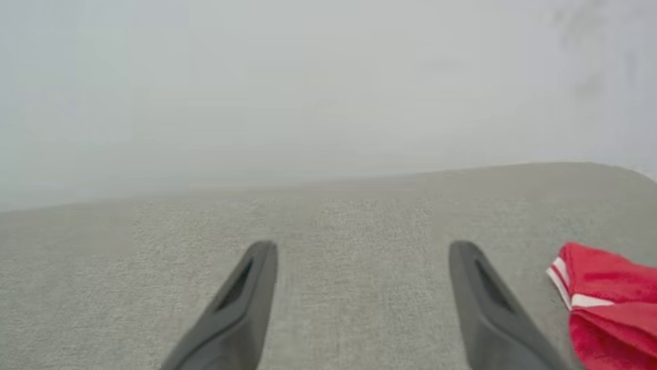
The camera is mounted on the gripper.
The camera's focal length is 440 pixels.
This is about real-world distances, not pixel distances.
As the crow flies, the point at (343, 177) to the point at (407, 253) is 34 cm.
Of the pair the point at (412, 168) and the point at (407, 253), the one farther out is the point at (412, 168).
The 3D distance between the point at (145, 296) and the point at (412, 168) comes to 43 cm.
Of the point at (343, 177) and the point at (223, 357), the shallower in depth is the point at (223, 357).
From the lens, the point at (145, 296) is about 32 cm away.
